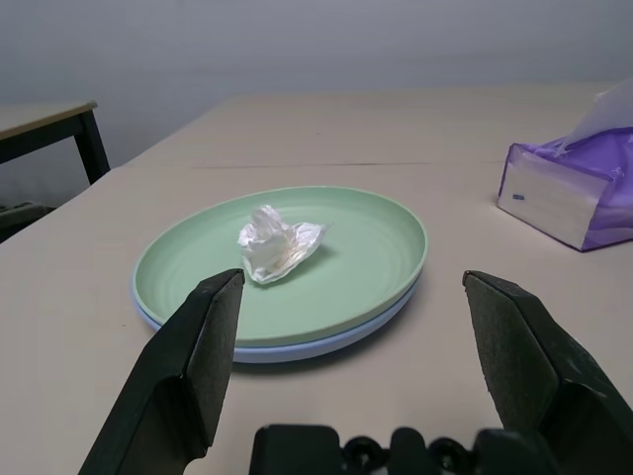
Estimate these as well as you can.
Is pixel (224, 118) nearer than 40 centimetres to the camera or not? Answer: No
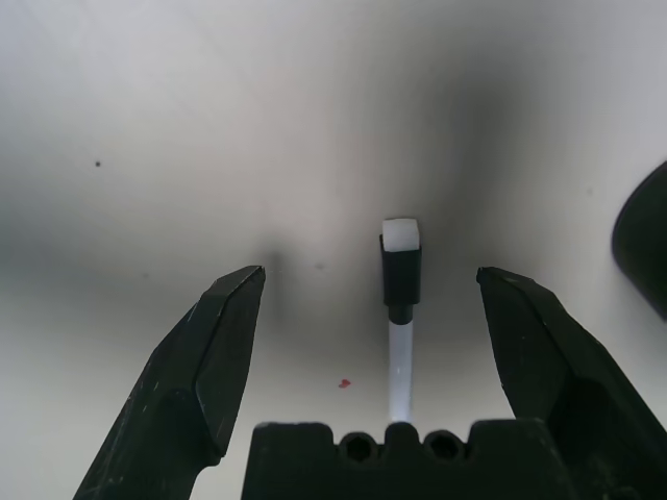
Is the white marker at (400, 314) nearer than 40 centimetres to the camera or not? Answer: Yes
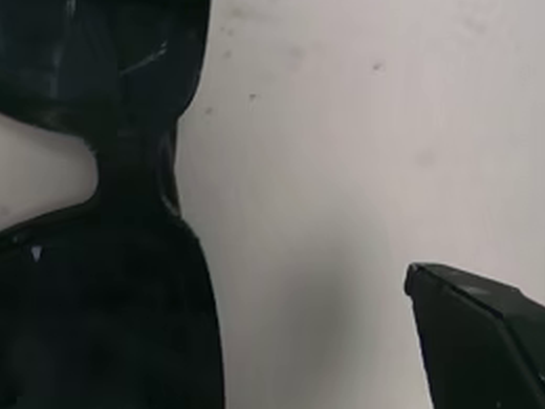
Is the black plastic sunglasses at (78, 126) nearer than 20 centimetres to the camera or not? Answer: Yes
